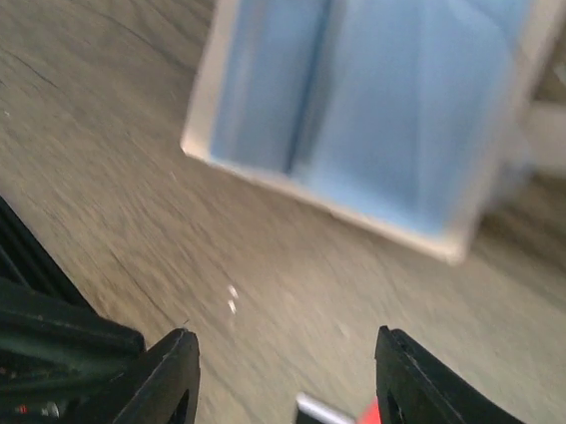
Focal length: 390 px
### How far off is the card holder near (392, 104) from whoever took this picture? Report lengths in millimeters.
159

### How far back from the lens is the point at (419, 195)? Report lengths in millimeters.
155

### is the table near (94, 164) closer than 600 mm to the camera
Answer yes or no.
yes

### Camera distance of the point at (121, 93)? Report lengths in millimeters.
260

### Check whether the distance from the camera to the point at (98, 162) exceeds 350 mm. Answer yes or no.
no

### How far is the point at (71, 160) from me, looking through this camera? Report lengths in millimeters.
291

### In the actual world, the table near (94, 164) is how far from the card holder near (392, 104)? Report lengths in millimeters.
215

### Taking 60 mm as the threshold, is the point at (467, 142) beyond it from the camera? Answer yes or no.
yes

